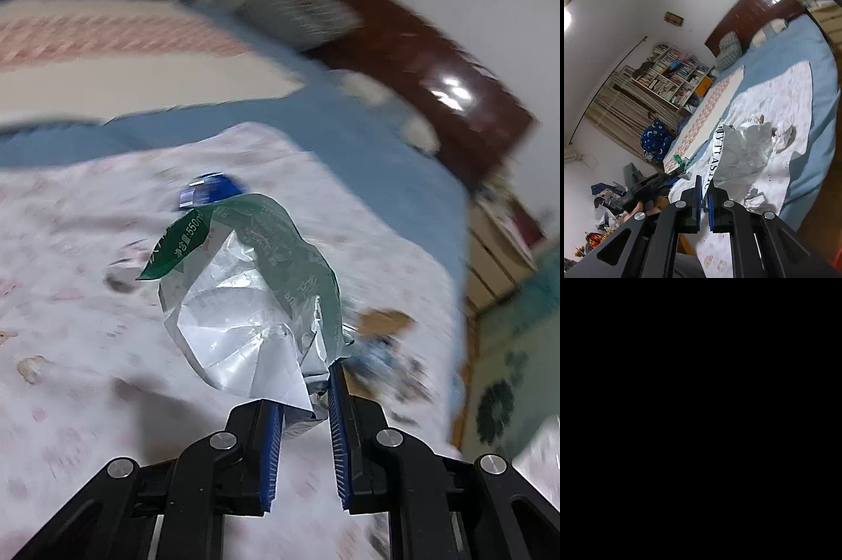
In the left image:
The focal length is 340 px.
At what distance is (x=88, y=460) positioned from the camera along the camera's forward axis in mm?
153

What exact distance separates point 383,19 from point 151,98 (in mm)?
1605

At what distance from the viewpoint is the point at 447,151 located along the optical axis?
1.496m

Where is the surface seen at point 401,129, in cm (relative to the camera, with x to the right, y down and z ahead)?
(53.1, -68.2, 132.9)

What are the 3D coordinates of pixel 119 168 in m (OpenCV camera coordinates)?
(-0.194, -0.134, 0.358)

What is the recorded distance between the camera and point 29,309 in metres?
0.202

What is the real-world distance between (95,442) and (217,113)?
60.7cm

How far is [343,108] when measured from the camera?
1.104 m

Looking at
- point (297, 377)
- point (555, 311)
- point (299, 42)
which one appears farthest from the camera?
point (299, 42)

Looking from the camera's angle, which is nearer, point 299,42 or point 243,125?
point 243,125

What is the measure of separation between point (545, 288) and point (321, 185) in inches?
58.37

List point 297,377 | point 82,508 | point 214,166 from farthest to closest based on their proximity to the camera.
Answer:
point 214,166 → point 297,377 → point 82,508

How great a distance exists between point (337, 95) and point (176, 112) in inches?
36.43

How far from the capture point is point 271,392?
0.120 m

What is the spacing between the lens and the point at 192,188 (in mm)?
369

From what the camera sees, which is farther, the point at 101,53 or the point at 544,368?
the point at 544,368

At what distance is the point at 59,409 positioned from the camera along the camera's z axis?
166 mm

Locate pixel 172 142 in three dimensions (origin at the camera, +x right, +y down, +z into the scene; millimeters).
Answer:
(-166, -210, 468)

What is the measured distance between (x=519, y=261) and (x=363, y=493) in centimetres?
180.8

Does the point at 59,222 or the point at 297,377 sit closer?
the point at 297,377

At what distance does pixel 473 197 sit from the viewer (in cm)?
148.1

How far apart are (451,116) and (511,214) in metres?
0.606

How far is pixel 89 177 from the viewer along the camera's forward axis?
1.075ft
